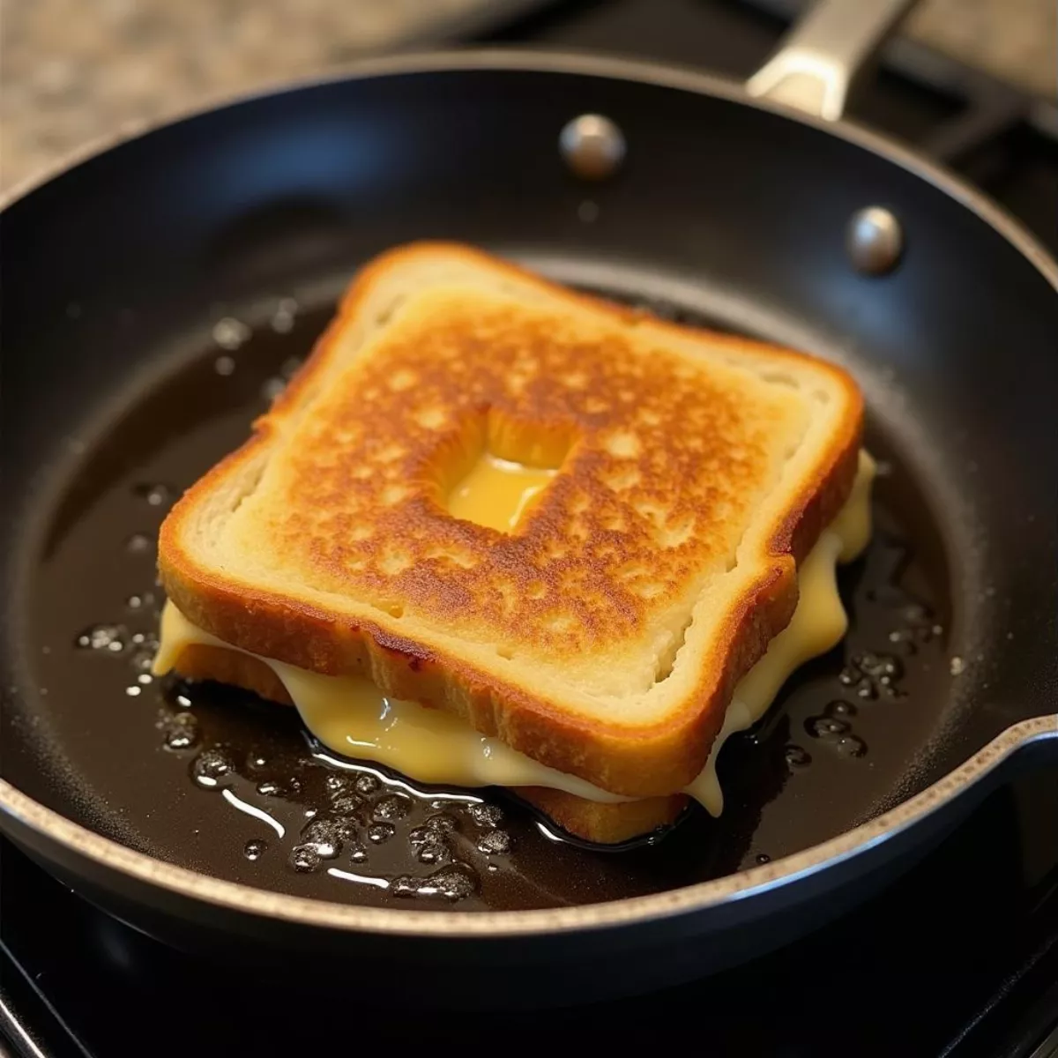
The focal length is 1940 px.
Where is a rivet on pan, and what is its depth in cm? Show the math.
Position in the image: (874, 240)
Edge pixels: (872, 205), (875, 274)
Size in the image = sqrt((875 - 872)**2 + (274 - 205)**2) = 69 px
Physical size ~ 1.6 cm
Depth = focal length * physical size / size in the image = 1940 * 1.6 / 69 = 45.0 cm
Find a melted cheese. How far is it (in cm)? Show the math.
Position in the image: (498, 763)
Edge pixels: (160, 674), (842, 626)
Size in the image = sqrt((842 - 160)**2 + (674 - 626)**2) = 684 px
Physical size ~ 13.0 cm
Depth = focal length * physical size / size in the image = 1940 * 13.0 / 684 = 36.9 cm
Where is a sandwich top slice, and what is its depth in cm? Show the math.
Position in the image: (522, 540)
Edge pixels: (162, 545), (866, 529)
Size in the image = sqrt((866 - 162)**2 + (545 - 529)**2) = 704 px
Physical size ~ 13.8 cm
Depth = focal length * physical size / size in the image = 1940 * 13.8 / 704 = 38.0 cm
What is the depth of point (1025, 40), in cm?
58.2
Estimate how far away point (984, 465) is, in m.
0.430
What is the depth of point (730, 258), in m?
0.486
